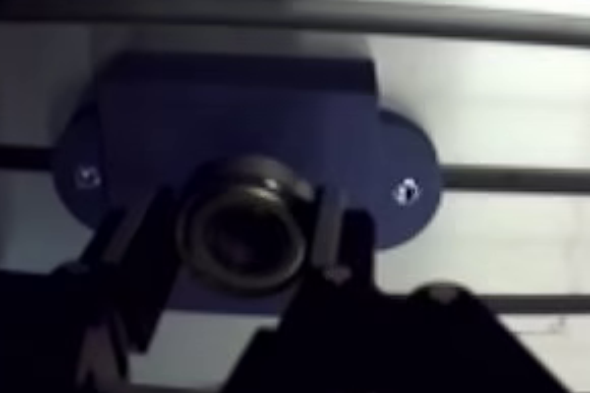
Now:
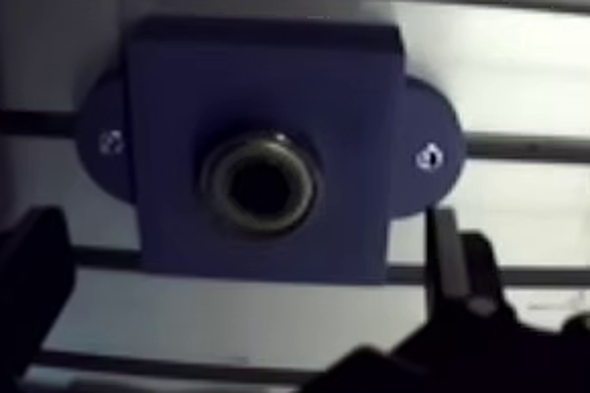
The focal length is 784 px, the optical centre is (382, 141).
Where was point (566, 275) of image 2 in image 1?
[547, 303]
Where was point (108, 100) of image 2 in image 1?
[84, 136]
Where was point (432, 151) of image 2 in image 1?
[408, 185]
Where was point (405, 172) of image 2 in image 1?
[382, 205]
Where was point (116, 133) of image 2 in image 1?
[92, 168]
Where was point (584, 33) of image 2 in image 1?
[563, 64]
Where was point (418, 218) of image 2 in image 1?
[398, 251]
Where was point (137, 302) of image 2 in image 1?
hidden
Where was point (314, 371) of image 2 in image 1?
out of view
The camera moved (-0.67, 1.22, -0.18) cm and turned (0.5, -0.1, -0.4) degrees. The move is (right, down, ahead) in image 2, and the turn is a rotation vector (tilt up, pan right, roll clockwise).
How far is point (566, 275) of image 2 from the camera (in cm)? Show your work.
Same point in image 1: (547, 303)
Lens distortion: small
Without the rotation = (547, 303) rotated by (-0.5, 0.1, 0.4) degrees = (548, 311)
Disparity in y = 311 - 275 = 36 px
Pixels from centre = 311 - 141 = 170 px
Depth = (focal length * move down - pixels from centre * move ahead) / disparity = (784 * 1.22 - 170 * (-0.18)) / 36 = (956.48 - (-30.6)) / 36 = 987.08 / 36 = 27.4 cm
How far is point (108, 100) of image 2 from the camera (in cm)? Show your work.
Same point in image 1: (84, 136)
Lens distortion: too large to triangulate
Estimated depth: about 22.2 cm
